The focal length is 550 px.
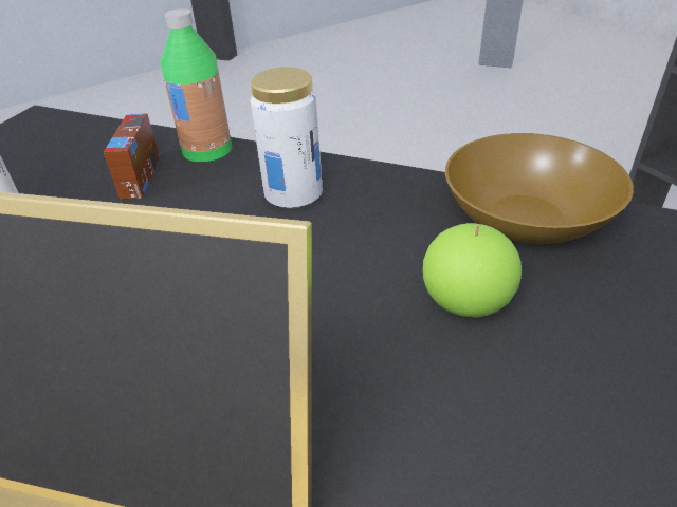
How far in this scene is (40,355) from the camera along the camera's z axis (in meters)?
0.307

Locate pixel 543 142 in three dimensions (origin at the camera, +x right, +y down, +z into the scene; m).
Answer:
(0.227, -0.124, 0.621)

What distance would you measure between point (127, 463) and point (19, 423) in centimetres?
7.4

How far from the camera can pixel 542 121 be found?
2200mm

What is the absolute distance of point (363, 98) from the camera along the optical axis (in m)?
2.445

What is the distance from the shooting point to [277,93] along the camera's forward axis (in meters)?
0.534

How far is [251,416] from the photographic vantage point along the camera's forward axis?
0.952 ft

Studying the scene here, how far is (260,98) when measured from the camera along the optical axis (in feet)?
1.785

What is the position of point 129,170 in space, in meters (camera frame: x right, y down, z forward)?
(-0.242, -0.096, 0.630)

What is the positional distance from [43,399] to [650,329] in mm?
458

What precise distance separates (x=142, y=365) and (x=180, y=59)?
1.488 ft

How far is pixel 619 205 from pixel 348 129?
1.770m

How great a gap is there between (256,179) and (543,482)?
45.8 cm

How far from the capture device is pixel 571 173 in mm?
608

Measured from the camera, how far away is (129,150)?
0.620m

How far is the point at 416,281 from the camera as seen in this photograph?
1.718ft

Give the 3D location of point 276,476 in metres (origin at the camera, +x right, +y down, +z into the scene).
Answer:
(-0.034, 0.123, 0.303)
